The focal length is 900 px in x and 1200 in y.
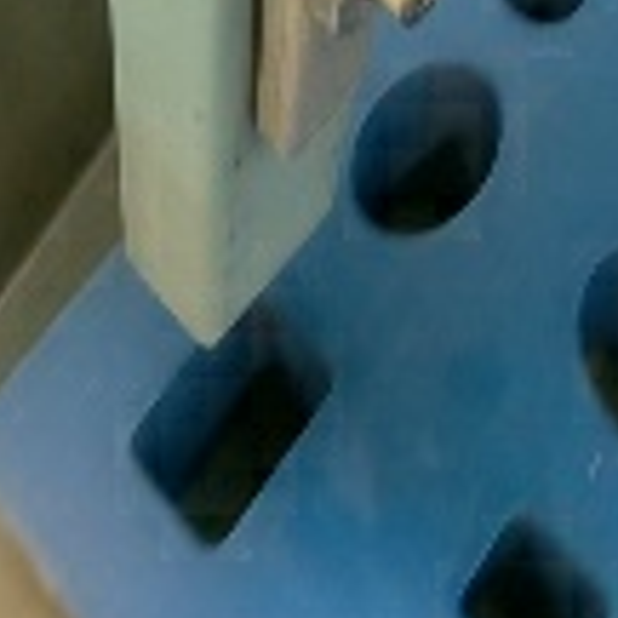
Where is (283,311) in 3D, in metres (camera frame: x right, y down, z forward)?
(-0.006, 0.000, 0.212)

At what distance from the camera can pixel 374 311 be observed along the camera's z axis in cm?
21.1

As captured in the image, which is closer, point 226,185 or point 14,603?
point 226,185

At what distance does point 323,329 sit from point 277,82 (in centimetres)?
8.7

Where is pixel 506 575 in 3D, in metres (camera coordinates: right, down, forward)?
(0.043, 0.044, 0.210)

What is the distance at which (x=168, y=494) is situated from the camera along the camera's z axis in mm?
234

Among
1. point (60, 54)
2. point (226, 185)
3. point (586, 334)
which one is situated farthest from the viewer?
point (60, 54)

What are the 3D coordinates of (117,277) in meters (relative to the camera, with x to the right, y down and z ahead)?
(-0.047, -0.006, 0.216)

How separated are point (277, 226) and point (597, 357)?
0.119m

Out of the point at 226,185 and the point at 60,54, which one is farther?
the point at 60,54

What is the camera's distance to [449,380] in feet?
0.675

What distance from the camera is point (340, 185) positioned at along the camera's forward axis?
0.222 metres

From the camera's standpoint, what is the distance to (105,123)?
0.288 meters

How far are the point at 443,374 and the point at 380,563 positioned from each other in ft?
0.115

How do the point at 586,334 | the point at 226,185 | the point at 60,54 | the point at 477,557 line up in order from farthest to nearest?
the point at 60,54
the point at 586,334
the point at 477,557
the point at 226,185

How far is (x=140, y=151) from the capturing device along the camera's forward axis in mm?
150

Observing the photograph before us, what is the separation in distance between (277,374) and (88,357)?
0.055m

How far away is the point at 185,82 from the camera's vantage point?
0.433 feet

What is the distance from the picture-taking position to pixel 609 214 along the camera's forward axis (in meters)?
0.219

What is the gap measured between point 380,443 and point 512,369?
0.032 metres

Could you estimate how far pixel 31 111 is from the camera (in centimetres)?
26.2

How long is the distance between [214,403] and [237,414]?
0.016 meters
